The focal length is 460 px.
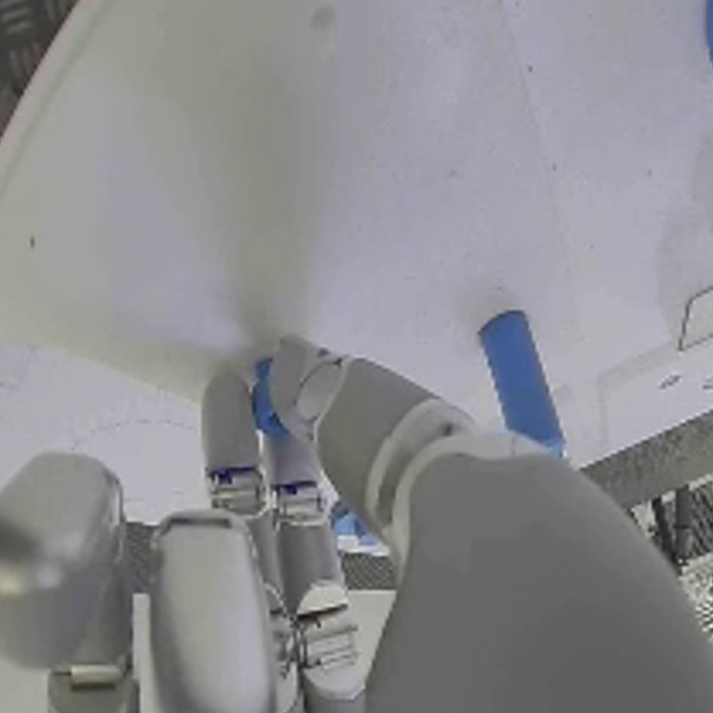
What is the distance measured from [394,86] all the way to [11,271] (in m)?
0.09

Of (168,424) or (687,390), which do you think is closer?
(168,424)

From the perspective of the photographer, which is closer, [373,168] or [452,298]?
[373,168]

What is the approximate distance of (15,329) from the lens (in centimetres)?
10.4

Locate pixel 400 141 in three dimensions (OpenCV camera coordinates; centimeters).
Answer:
(0.9, -3.7, 9.7)

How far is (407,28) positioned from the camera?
3.09 inches

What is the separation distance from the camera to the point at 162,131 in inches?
3.16

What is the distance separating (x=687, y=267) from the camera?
0.15 meters

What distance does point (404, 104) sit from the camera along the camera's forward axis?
9.0cm

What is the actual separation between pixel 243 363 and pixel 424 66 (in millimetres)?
84

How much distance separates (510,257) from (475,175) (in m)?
0.03

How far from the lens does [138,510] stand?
0.22 m

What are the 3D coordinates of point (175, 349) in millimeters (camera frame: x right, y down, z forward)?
(-50, -3, 125)

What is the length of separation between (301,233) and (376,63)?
0.04 meters

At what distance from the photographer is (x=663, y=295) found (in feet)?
0.52

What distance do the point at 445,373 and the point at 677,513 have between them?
28.13 inches

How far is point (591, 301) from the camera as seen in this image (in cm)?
15.6

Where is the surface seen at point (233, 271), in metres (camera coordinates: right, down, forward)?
(-0.029, -0.017, 0.111)

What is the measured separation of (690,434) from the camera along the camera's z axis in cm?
36.0

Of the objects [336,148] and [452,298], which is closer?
[336,148]

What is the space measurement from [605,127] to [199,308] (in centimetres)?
10.5

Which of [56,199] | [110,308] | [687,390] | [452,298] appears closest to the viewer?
[56,199]

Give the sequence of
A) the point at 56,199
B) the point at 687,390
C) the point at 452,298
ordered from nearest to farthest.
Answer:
the point at 56,199, the point at 452,298, the point at 687,390
